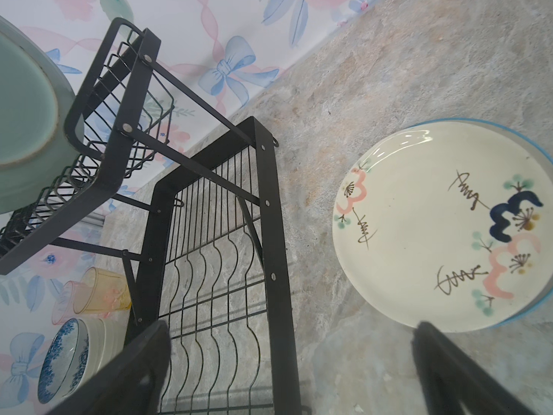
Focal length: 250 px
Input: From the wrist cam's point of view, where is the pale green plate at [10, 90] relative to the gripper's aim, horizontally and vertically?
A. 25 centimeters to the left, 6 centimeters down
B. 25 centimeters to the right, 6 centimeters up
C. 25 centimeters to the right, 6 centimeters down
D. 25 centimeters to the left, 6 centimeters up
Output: D
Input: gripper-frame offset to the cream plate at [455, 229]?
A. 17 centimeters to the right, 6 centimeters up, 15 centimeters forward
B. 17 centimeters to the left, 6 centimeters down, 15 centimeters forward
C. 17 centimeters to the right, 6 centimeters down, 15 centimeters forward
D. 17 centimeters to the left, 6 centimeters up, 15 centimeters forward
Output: C
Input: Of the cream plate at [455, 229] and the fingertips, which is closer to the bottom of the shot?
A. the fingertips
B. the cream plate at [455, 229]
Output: A
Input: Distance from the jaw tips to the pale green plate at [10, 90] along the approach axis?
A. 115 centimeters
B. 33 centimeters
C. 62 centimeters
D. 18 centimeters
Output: D
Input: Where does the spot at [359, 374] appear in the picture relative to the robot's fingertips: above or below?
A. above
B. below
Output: B
